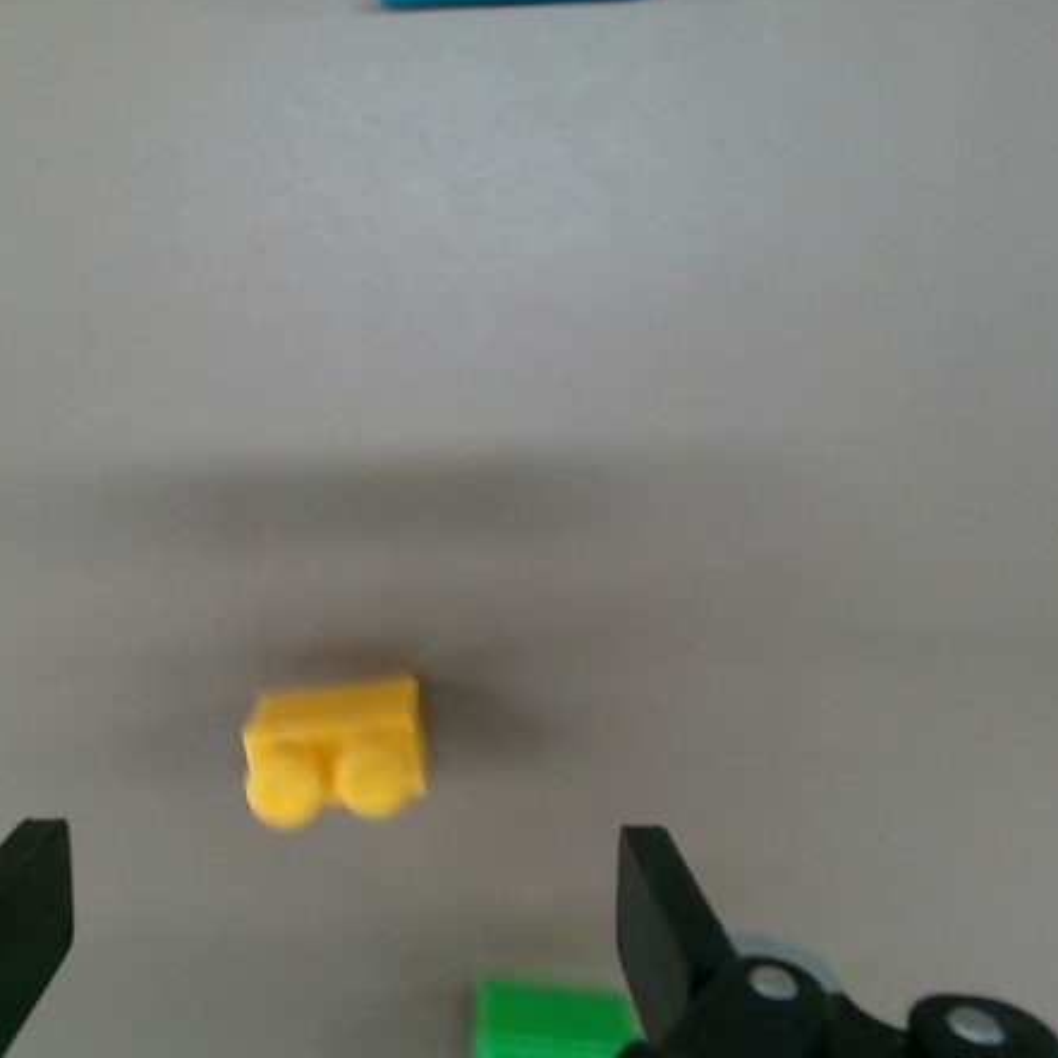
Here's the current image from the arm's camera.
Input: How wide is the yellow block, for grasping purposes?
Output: 2.6 inches.
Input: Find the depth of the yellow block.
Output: 13.2 inches.
